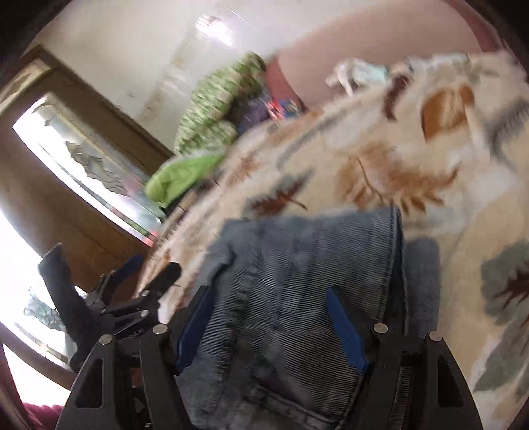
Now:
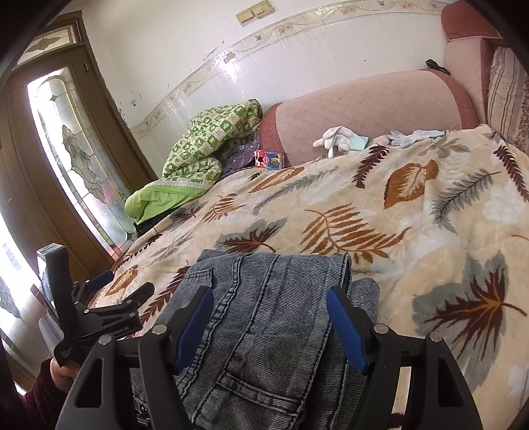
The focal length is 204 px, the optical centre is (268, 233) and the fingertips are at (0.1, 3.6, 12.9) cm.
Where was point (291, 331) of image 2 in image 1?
[327, 322]
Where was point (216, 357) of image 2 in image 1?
[242, 361]
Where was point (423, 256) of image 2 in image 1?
[486, 203]
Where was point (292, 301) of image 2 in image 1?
[328, 279]
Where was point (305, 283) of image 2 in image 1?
[343, 253]
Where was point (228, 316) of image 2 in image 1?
[251, 307]
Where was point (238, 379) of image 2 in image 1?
[268, 390]
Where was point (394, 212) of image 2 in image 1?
[438, 147]
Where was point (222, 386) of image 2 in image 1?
[250, 399]
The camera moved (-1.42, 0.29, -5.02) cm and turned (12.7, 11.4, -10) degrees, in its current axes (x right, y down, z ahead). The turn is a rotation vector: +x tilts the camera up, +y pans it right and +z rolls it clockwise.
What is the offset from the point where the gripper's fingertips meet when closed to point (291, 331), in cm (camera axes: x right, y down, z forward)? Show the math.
Same point in image 1: (327, 322)
Lens distortion: noticeable, but triangulation still works here
Without the rotation = (327, 322) rotated by (-12.7, -11.4, 10) degrees = (268, 385)
Disparity in y = 385 - 331 = 54 px
Pixels from centre = 385 - 233 = 152 px
Depth = (focal length * move down - pixels from centre * move ahead) / disparity = (204 * 0.29 - 152 * (-5.02)) / 54 = (59.16 - (-763.04)) / 54 = 822.2 / 54 = 15.2 cm
Right of the camera ≈ 1.9 cm
Down from the camera ≈ 8.0 cm
From the fingertips = (right, down, depth) - fingertips = (1.9, 8.0, 15.2) - (0.1, 3.6, 12.9) = (1.8, 4.4, 2.3) cm
Between the fingers? no
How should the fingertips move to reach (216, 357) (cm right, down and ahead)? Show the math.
Same point in image 1: (242, 361)
Lens distortion: noticeable, but triangulation still works here
Without the rotation = (242, 361) rotated by (-12.7, -11.4, 10) degrees = (156, 435)
Disparity in y = 435 - 357 = 78 px
Pixels from centre = 435 - 233 = 202 px
Depth = (focal length * move down - pixels from centre * move ahead) / disparity = (204 * 0.29 - 202 * (-5.02)) / 78 = (59.16 - (-1014.04)) / 78 = 1073.2 / 78 = 13.8 cm
Right of the camera ≈ -4.2 cm
Down from the camera ≈ 10.0 cm
From the fingertips = (right, down, depth) - fingertips = (-4.2, 10.0, 13.8) - (0.1, 3.6, 12.9) = (-4.3, 6.4, 0.9) cm
Between the fingers? no
